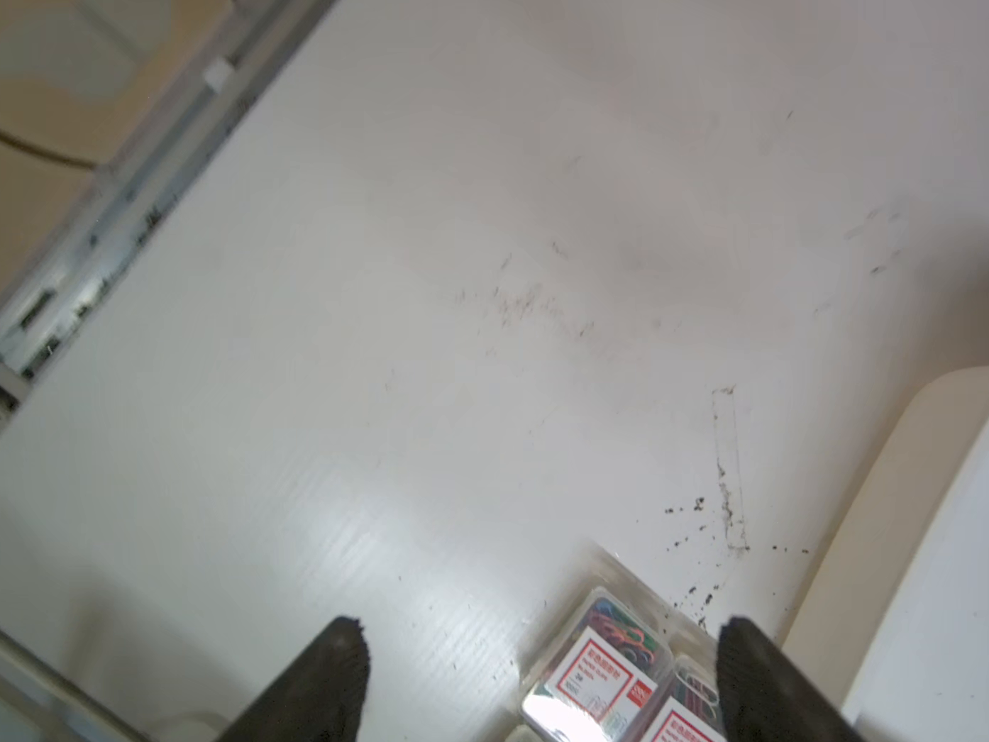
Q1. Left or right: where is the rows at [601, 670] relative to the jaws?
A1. right

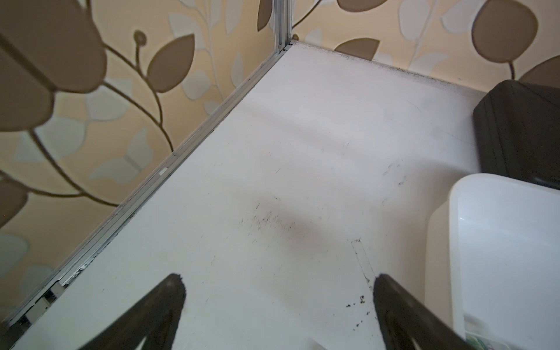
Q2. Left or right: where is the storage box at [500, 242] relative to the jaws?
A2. right

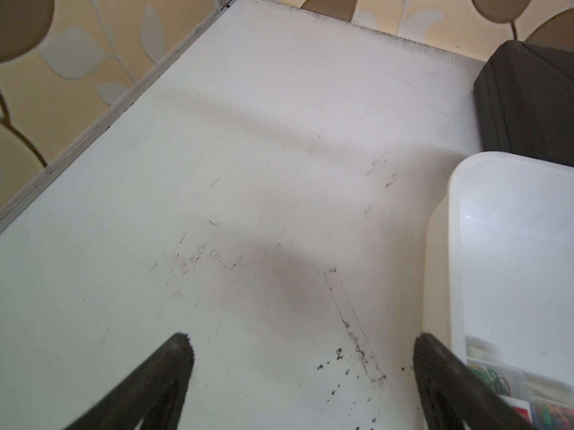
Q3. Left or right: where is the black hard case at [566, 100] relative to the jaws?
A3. right

